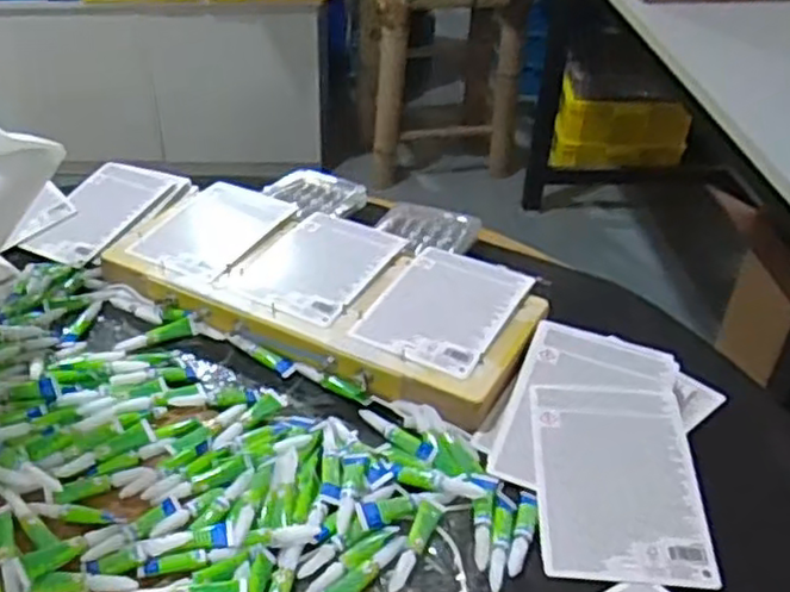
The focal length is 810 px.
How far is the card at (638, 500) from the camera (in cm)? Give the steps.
Opposite edges: (622, 387), (622, 582)
True size ≈ 14.9 cm
Apparent size = 582 - 387 = 195 px
Distance from the camera = focal length * true size / apparent size = 810 * 14.9 / 195 = 61.9 cm
